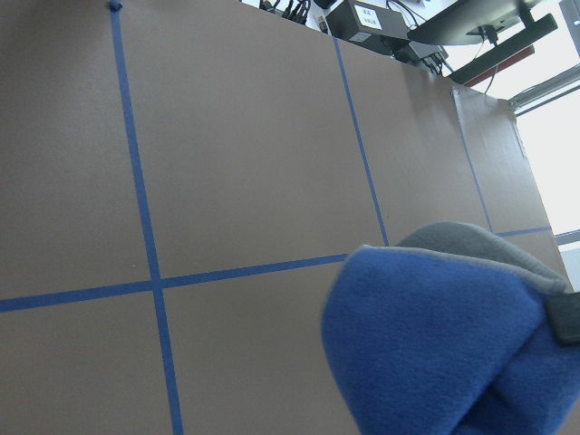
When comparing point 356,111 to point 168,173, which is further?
point 356,111

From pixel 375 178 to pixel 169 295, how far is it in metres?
0.424

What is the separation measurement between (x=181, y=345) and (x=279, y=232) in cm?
19.1

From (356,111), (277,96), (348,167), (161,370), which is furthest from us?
(356,111)

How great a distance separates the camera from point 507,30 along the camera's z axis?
110.6 centimetres

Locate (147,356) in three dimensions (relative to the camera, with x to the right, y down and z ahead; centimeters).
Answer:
(-13.4, 12.8, 39.6)

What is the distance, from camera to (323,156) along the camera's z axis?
64.8 centimetres

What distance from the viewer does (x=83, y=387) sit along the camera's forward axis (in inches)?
13.96

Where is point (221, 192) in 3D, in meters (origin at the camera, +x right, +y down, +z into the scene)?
(-0.082, -0.033, 0.505)

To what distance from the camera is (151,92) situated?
0.482 m

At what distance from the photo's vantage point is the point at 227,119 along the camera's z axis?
1.785ft

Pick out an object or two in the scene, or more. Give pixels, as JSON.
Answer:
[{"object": "towel", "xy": [435, 344]}]

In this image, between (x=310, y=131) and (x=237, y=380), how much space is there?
0.373 meters

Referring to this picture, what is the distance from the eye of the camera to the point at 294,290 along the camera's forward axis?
1.754ft

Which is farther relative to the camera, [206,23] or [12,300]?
[206,23]

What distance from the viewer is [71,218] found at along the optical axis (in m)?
0.387

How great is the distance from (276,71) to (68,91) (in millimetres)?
309

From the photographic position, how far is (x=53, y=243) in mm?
372
